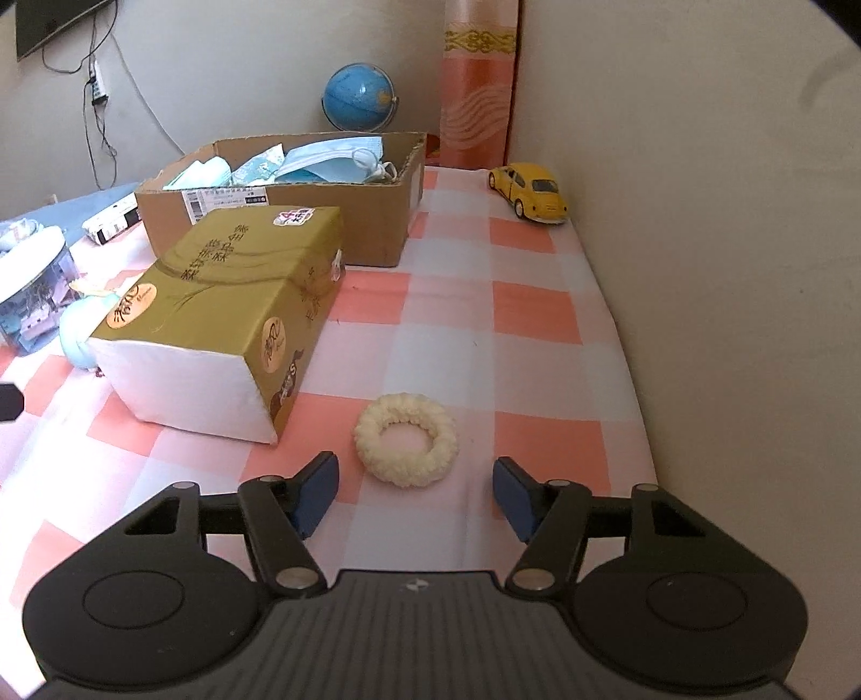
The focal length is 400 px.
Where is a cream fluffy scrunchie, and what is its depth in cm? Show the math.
Position in the image: (402, 467)
Endpoints: (356, 445), (456, 435)
Apparent size = sqrt((456 - 356)**2 + (445 - 435)**2) = 100 px
True size ~ 4.4 cm
Depth = focal length * true size / apparent size = 400 * 4.4 / 100 = 17.6 cm
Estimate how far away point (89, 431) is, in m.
0.17
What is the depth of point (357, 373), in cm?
20.8
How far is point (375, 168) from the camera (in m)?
0.28
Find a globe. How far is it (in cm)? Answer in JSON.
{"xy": [360, 100], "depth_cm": 87.6}
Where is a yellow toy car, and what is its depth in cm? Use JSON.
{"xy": [527, 186], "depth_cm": 33.3}
